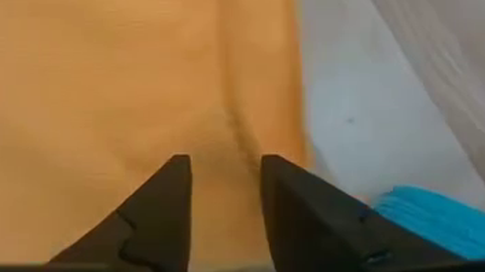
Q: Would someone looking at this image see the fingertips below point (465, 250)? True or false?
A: False
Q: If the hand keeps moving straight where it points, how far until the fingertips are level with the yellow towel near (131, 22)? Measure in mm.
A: 71 millimeters
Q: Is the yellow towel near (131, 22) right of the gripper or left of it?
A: Left
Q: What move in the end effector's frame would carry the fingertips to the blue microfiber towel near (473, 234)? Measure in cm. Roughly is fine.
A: Right by 7 centimeters / down by 3 centimeters / forward by 1 centimeter
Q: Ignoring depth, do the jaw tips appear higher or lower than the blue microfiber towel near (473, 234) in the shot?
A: Higher
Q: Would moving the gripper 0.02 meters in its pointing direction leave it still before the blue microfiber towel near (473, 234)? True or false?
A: False
